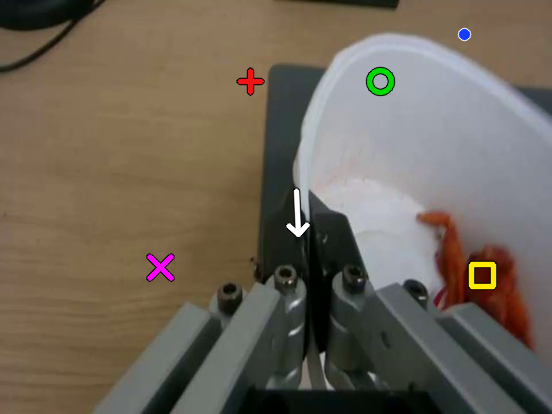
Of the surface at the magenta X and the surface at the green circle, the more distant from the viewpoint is the surface at the magenta X.
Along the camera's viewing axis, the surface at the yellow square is 21.1 cm out.
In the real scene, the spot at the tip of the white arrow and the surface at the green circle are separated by 13.9 cm, point to point.
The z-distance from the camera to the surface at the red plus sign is 36.2 cm.
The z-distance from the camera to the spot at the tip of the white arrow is 11.9 cm.
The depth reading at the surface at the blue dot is 42.9 cm.
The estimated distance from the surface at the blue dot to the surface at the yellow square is 35.0 cm.
